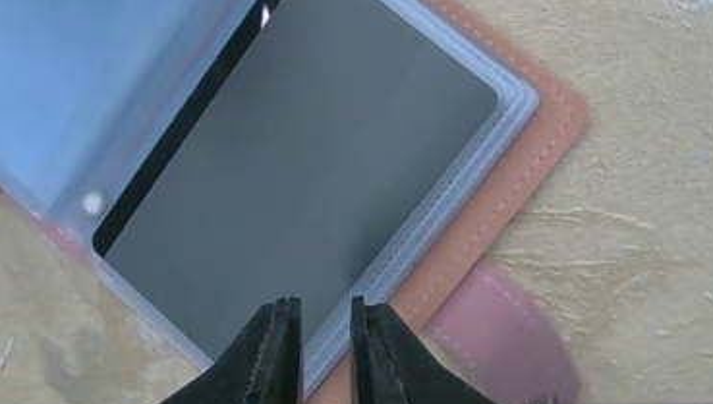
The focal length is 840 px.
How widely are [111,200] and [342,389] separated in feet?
0.229

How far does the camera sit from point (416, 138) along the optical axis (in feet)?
0.565

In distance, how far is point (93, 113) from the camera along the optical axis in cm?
19.2

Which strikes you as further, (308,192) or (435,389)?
(308,192)

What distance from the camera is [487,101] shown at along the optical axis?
0.168 metres

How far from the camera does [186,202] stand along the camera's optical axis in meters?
0.187

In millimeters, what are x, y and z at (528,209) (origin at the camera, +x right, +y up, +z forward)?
(37, -1, 185)

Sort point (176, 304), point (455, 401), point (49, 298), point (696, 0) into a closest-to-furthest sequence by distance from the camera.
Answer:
1. point (455, 401)
2. point (696, 0)
3. point (176, 304)
4. point (49, 298)

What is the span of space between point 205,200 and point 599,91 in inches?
3.47

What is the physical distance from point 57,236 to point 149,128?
42 mm

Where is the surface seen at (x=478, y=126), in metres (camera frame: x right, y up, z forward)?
(0.024, 0.015, 0.169)

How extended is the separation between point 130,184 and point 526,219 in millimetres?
89

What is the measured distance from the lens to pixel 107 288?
210mm

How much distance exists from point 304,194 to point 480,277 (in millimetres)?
44

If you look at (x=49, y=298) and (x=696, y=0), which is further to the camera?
(x=49, y=298)

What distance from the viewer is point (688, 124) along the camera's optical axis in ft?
0.575

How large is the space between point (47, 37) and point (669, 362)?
157 millimetres

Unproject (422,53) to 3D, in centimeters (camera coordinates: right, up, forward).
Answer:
(1.3, 3.0, 16.9)

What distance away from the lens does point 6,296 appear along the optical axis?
0.709 feet

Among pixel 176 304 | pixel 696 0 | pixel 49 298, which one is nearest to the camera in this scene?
pixel 696 0

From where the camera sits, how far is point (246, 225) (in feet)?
0.603

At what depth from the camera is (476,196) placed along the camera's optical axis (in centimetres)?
18.5

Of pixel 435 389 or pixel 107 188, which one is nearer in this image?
pixel 435 389
